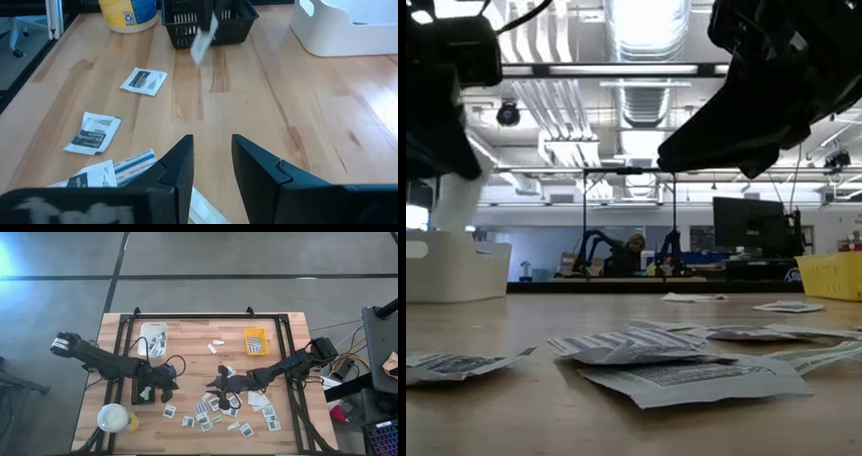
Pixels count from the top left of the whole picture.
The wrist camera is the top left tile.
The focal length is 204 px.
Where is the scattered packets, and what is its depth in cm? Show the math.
Position in the image: (93, 132)
Endpoints: (82, 153), (104, 114)
Apparent size = √((104 - 82)² + (153 - 114)²) = 45 px
Real size ≈ 5.6 cm
Depth = focal length · real size / apparent size = 204 · 5.6 / 45 = 25.4 cm
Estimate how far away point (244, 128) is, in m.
0.245
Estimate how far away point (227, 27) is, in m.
0.330
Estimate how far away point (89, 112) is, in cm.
26.8
